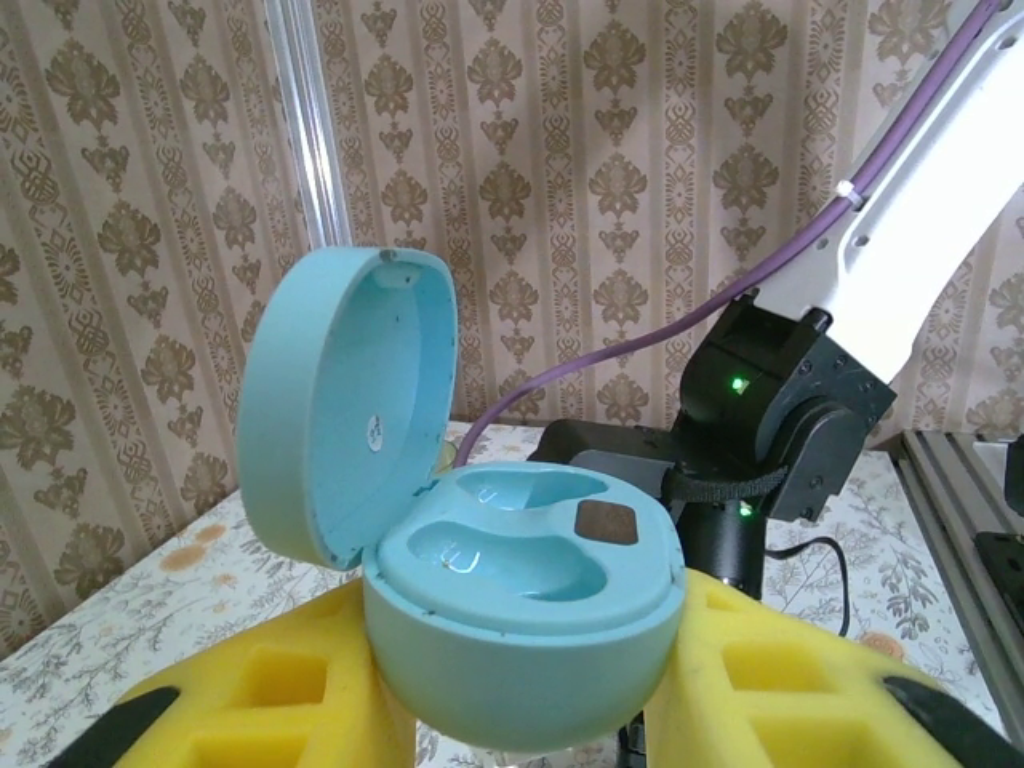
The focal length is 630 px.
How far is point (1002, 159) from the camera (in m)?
0.261
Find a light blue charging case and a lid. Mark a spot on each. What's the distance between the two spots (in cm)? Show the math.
Light blue charging case: pixel (546, 640), depth ≈ 6.4 cm
Lid: pixel (349, 367), depth ≈ 8.4 cm
Gap in the image plane ≈ 3.9 cm
Depth gap = 8.4 − 6.4 = 2.0 cm
Total distance = √(gap in the image plane² + depth gap²) = √(3.9² + 2.0²) = 4.4 cm
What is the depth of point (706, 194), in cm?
70.0
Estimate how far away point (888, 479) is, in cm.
63.0
